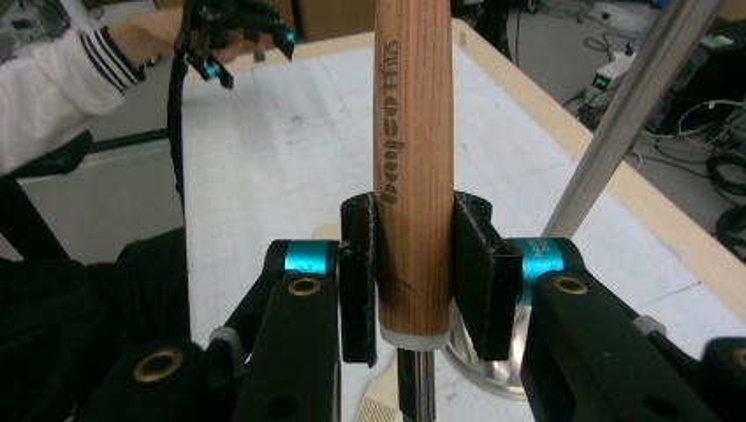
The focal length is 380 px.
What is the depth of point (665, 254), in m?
0.417
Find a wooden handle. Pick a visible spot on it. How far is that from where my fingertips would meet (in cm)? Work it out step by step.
Where the fingertips would meet: at (403, 232), depth ≈ 11.2 cm
Wooden handle: at (412, 90), depth ≈ 9.5 cm
Ahead = object depth - fingertip depth = 9.5 - 11.2 = -1.7 cm
Right of the fingertips ≈ 0.1 cm
Down from the fingertips ≈ -3.6 cm
Distance = √(ahead² + right² + down²) = √((-1.7)² + 0.1² + (-3.6)²) = 4.0 cm
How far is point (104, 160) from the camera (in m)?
1.474
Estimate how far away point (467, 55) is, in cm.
70.3
